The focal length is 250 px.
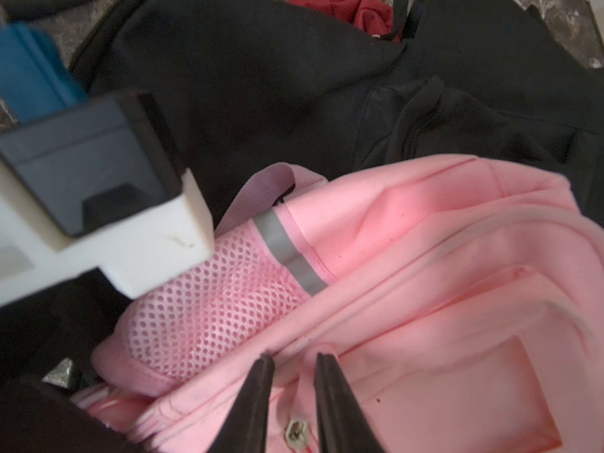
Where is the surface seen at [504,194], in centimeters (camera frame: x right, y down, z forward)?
(8.9, -1.3, 11.5)

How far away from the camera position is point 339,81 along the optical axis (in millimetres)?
169

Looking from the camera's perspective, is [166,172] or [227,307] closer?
[166,172]

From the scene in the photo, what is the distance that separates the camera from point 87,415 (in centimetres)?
7.5

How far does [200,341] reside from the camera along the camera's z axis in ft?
0.301

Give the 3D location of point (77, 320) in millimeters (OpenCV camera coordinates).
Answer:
(-87, 34, 95)

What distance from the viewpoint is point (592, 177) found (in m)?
0.198

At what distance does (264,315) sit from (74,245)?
0.203 feet

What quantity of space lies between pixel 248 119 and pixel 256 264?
98mm

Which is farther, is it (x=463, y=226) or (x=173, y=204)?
(x=463, y=226)

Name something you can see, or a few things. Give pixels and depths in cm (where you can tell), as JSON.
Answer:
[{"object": "black bag", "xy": [286, 97], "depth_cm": 16.1}, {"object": "mesh pocket", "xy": [207, 305]}]

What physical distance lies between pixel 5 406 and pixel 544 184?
0.207 meters

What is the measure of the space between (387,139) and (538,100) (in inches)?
4.92

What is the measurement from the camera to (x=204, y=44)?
13.0 cm

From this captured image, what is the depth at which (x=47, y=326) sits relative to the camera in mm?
87

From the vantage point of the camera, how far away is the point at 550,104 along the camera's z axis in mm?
198

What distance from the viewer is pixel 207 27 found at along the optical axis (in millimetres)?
128

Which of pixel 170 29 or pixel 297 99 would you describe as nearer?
pixel 170 29
